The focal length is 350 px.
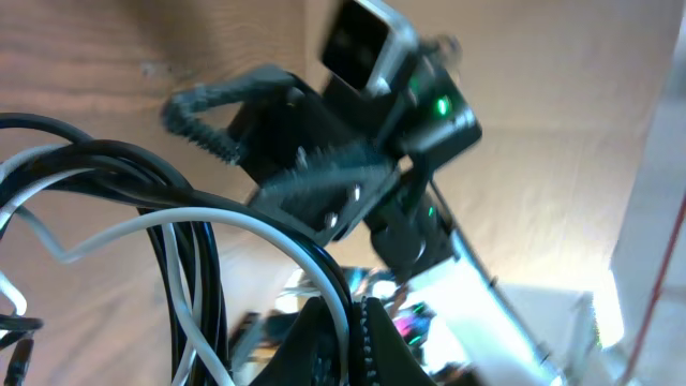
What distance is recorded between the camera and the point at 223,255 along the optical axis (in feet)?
1.806

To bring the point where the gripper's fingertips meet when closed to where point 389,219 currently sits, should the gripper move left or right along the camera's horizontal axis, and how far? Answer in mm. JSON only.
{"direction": "right", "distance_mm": 35}

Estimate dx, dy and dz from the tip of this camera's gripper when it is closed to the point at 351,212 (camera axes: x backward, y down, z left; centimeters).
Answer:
(-9.8, -2.3, -0.4)

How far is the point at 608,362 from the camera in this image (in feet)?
9.993

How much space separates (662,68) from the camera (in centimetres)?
70.8

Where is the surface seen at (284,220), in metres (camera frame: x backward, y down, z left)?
(-0.169, 0.013, 0.030)

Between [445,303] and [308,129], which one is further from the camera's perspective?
[445,303]

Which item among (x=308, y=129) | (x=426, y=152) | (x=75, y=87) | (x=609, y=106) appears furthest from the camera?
(x=609, y=106)

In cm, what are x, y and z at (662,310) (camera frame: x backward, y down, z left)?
(-281.2, 95.3, -258.7)

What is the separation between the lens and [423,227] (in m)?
0.278

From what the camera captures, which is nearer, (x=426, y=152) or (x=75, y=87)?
(x=426, y=152)

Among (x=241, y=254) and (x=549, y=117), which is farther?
(x=549, y=117)

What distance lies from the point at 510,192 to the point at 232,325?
0.692 metres

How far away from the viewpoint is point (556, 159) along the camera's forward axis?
0.808 metres

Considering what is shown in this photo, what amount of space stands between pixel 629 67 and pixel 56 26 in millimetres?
945

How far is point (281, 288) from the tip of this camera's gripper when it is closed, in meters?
0.777

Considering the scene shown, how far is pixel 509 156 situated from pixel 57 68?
2.728 ft

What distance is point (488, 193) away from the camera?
2.833 ft

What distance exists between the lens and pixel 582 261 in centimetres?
86.5

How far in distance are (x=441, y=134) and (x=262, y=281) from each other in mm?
562

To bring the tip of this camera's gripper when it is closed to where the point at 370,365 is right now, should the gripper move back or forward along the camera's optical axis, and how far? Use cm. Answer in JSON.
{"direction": "back", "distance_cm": 3.2}

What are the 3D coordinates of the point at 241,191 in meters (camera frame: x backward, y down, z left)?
(-0.592, -0.004, 0.176)

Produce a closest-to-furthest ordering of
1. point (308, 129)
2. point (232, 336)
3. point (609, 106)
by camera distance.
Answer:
point (308, 129), point (232, 336), point (609, 106)

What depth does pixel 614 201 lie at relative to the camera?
80.8 centimetres

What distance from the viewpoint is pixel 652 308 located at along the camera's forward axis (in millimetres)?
2831

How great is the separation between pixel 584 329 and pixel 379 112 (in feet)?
12.928

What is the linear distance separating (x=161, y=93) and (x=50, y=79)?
0.121 m
